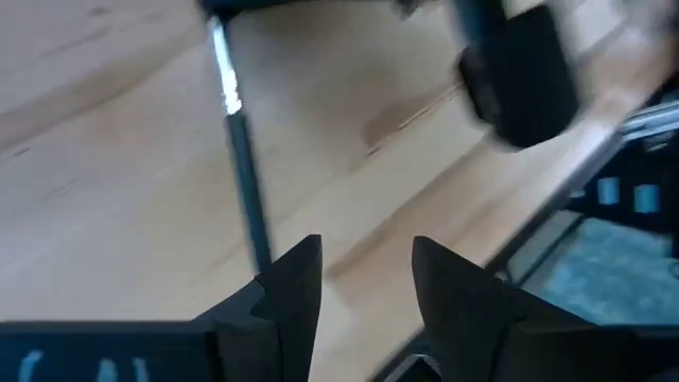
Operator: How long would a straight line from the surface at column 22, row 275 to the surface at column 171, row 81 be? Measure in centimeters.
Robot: Straight line: 8.9 centimeters.
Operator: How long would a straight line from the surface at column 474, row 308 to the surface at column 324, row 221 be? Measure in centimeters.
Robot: Straight line: 11.9 centimeters.
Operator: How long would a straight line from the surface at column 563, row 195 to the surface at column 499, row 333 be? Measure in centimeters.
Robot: Straight line: 28.5 centimeters.
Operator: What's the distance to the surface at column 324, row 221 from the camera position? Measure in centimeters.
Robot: Depth: 18.1 centimeters.
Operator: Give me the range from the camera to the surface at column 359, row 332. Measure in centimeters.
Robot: The camera is 21.4 centimeters from the surface at column 359, row 332.
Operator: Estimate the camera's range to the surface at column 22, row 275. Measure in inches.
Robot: Somewhere near 4.8 inches.
